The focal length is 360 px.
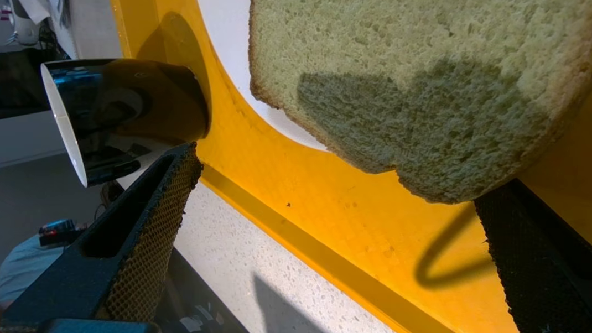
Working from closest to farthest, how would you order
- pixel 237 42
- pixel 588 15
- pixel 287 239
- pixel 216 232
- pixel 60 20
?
pixel 588 15
pixel 237 42
pixel 287 239
pixel 216 232
pixel 60 20

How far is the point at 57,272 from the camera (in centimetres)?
6.9

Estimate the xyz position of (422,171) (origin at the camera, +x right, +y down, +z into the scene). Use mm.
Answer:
(37, 2, 105)

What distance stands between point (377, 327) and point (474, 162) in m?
0.15

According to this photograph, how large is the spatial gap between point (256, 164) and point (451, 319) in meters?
0.15

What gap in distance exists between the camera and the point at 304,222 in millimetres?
223

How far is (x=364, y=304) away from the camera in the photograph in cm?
18.2

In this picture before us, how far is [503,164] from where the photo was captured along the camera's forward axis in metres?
0.09

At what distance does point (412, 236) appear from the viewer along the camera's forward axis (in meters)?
0.16

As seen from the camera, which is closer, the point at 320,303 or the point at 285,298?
the point at 320,303

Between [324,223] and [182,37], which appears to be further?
[182,37]

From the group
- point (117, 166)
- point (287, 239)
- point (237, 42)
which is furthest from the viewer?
point (117, 166)

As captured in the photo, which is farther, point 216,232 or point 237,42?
point 216,232

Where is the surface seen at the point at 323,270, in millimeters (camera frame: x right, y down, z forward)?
(16, 59, 202)

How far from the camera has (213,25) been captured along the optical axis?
0.20 meters

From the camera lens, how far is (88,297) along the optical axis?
6.3 cm

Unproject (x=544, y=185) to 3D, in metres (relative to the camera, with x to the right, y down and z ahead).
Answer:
(0.080, 0.006, 0.115)

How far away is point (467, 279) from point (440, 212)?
0.03 meters

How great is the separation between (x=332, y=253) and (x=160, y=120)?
6.08 inches

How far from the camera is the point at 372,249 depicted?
0.603ft

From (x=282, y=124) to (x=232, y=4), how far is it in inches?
2.83

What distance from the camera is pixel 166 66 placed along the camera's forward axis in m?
0.27

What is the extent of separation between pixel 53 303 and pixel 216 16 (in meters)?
0.17
